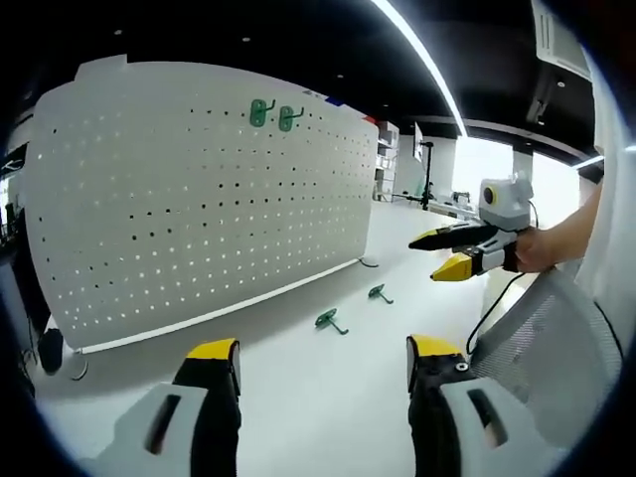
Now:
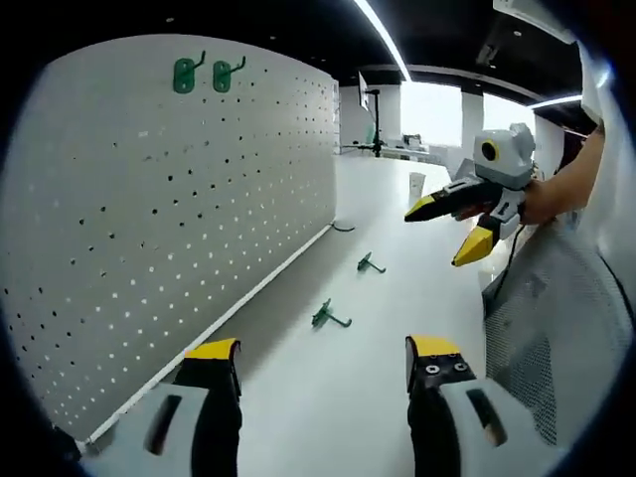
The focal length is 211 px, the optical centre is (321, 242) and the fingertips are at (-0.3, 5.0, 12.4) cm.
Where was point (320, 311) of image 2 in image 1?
[324, 315]
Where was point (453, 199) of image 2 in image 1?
[454, 235]
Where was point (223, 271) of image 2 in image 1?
[244, 269]
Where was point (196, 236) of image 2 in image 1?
[229, 234]
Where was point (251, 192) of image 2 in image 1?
[284, 214]
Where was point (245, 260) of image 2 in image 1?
[265, 268]
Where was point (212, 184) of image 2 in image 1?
[254, 199]
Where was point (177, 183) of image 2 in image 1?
[226, 191]
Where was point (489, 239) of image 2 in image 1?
[468, 264]
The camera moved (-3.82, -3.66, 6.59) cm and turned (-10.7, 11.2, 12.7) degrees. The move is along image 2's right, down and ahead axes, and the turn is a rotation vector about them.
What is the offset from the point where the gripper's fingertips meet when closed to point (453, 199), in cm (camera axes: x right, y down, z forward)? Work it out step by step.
Match in image 1: (454, 235)
Lens distortion: noticeable, but triangulation still works here
Corrected for the turn = (454, 235) rotated by (10.7, -11.2, -12.7) degrees = (397, 174)
Parallax in x = 397 − 453 = -56 px
Pixels from centre = 397 − 321 = 76 px
Depth = (focal length × move right − pixels from centre × move ahead) ÷ parallax = (211 × (-3.82) − 76 × 6.59) ÷ (-56) = (-806.02 − 500.84) ÷ (-56) = -1306.86 ÷ (-56) = 23.3 cm
Right of the camera ≈ 17.3 cm
Down from the camera ≈ -5.8 cm
From the fingertips = (right, down, depth) − fingertips = (17.3, -5.8, 23.3) − (-0.3, 5.0, 12.4) = (17.6, -10.8, 10.9) cm
Between the fingers? no
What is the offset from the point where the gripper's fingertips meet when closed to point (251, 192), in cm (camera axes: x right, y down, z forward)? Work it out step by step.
Match in image 1: (284, 214)
Lens distortion: too large to triangulate
Depth ≈ 27.1 cm
Right of the camera ≈ -9.5 cm
Down from the camera ≈ -6.9 cm
From the fingertips = (right, down, depth) − fingertips = (-9.5, -6.9, 27.1) − (-0.3, 5.0, 12.4) = (-9.2, -11.9, 14.7) cm
Between the fingers? no
